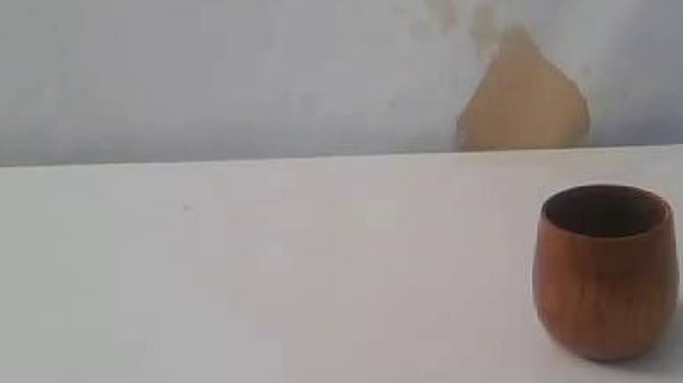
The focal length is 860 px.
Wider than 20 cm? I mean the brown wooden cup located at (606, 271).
nope
